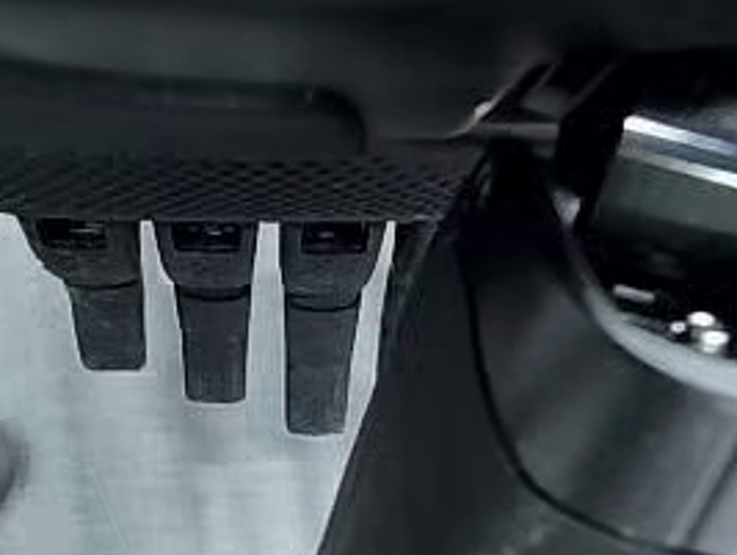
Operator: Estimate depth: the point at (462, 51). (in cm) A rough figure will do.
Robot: 5 centimeters.
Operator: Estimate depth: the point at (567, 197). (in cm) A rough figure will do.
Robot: 6 centimeters.
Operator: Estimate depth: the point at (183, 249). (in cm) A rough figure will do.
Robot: 13 centimeters.
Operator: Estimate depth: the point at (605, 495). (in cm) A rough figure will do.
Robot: 5 centimeters.
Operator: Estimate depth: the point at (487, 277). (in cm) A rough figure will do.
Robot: 6 centimeters.
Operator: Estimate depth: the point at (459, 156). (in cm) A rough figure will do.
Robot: 7 centimeters.
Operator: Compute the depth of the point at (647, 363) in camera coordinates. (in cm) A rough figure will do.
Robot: Depth: 5 centimeters.
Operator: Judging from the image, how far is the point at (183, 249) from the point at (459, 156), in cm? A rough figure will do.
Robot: I'd say 7 centimeters.
